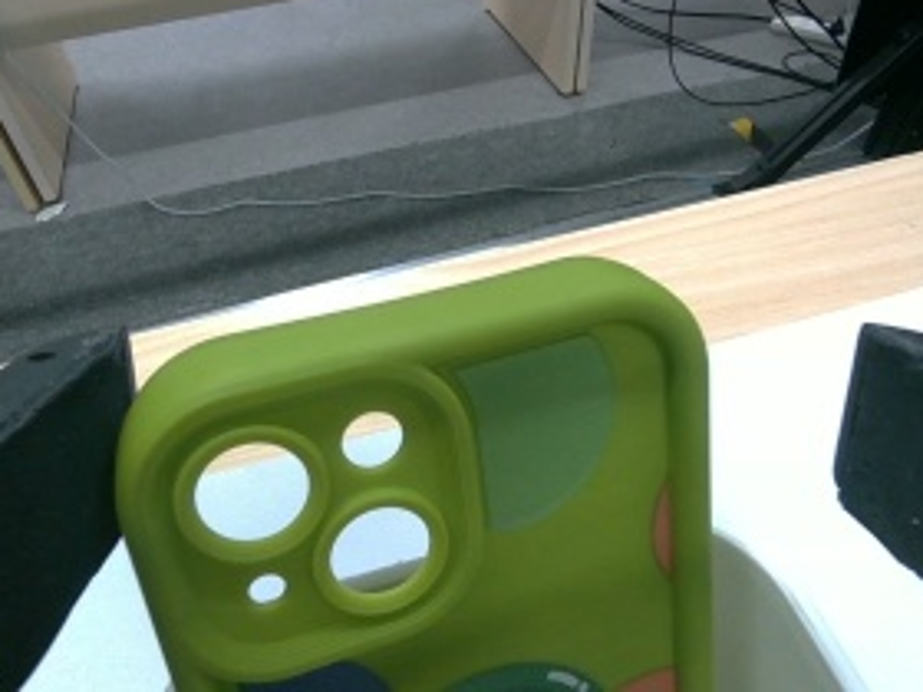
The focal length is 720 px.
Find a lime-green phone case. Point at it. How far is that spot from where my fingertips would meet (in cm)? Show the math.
Where the fingertips would meet: pixel (490, 345), depth ≈ 11.4 cm
Lime-green phone case: pixel (532, 370), depth ≈ 8.1 cm
Ahead = object depth − fingertip depth = 8.1 − 11.4 = -3.3 cm
Right of the fingertips ≈ 0.2 cm
Down from the fingertips ≈ 0.1 cm
Straight-line distance = √(ahead² + right² + down²) = √((-3.3)² + 0.2² + 0.1²) = 3.3 cm
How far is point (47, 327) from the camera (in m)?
1.263
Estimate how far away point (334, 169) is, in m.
1.554
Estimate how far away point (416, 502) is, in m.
0.079
